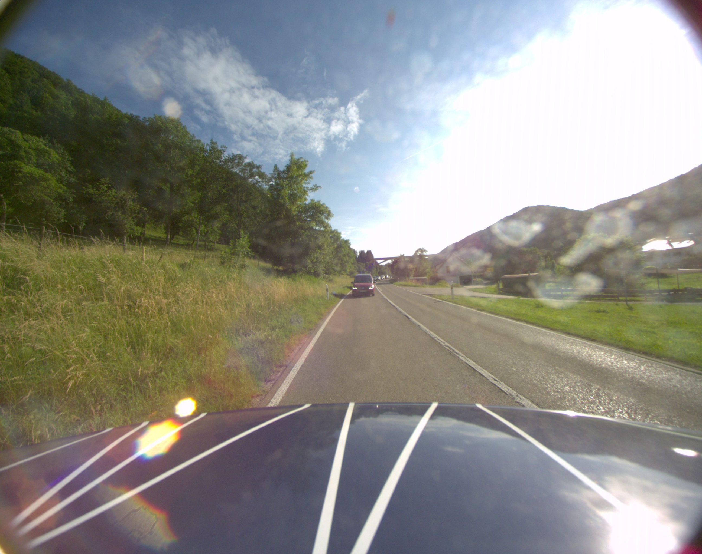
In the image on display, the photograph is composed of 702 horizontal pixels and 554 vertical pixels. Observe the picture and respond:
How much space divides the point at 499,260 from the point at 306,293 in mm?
59700

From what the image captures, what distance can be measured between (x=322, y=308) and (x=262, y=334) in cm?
562

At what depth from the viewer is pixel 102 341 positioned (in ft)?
15.2

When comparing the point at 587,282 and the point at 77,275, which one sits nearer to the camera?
the point at 77,275

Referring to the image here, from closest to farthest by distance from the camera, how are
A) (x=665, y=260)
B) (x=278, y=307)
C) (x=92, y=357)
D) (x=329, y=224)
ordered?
(x=92, y=357) → (x=278, y=307) → (x=329, y=224) → (x=665, y=260)

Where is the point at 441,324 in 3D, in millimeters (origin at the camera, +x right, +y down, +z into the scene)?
(2923, 1474, 8137)

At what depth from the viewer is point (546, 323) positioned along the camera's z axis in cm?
776

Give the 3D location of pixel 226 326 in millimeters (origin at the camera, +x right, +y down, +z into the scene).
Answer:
(-3288, 1206, 6425)

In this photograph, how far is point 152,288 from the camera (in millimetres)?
7731

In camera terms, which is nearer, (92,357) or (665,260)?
(92,357)

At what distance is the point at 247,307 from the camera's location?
983 cm

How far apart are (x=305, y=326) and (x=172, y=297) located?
13.1 ft

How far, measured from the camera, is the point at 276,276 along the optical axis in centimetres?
2160

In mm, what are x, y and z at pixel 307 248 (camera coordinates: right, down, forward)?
(-4487, -3123, 24545)

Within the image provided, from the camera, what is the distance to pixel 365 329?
7713 millimetres

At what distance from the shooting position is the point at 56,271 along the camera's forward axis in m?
6.15

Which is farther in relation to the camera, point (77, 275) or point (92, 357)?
point (77, 275)

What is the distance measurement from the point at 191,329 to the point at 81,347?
2474 mm

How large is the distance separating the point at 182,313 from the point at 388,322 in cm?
624

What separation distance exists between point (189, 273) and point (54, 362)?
7.82 meters

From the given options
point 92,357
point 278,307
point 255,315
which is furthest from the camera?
point 278,307

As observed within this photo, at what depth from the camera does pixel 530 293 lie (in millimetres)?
23010

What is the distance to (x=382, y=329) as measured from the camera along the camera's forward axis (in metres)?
7.67
